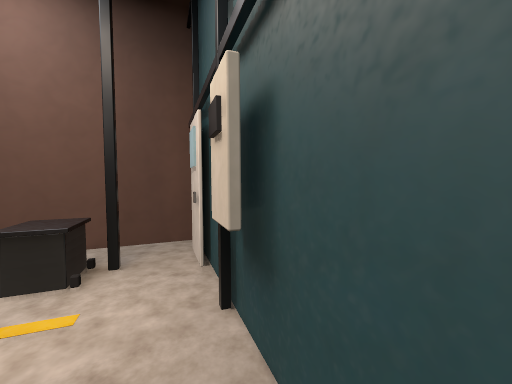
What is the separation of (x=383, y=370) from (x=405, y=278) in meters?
0.35

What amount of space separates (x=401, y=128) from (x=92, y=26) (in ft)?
20.16

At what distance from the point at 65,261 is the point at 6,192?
2.61 metres

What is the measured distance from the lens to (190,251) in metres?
4.55

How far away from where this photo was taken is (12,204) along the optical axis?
428.5 cm

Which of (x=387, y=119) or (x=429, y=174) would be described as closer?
(x=429, y=174)

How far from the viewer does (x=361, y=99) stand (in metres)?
0.85

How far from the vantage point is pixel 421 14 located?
647 mm

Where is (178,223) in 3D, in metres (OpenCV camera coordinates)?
(-1.753, 0.712, 5.336)

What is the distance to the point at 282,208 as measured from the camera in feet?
4.73

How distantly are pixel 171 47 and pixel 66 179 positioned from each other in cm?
348.0

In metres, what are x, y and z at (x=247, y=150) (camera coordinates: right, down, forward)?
(-0.073, -0.356, 2.024)

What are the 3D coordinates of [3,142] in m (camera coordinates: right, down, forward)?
(-4.503, -0.883, 4.208)

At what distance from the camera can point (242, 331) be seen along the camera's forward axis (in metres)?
2.11

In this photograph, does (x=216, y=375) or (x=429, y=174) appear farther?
(x=216, y=375)

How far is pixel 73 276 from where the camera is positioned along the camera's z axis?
9.842 feet

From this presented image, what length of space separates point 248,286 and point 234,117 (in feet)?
4.68

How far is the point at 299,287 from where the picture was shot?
1278mm

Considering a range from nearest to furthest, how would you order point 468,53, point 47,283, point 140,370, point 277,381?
point 468,53 → point 277,381 → point 140,370 → point 47,283

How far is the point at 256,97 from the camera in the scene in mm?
1802

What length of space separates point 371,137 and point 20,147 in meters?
5.87

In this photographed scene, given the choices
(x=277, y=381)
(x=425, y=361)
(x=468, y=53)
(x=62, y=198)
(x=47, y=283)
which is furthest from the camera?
(x=62, y=198)

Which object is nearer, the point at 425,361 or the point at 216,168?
the point at 425,361
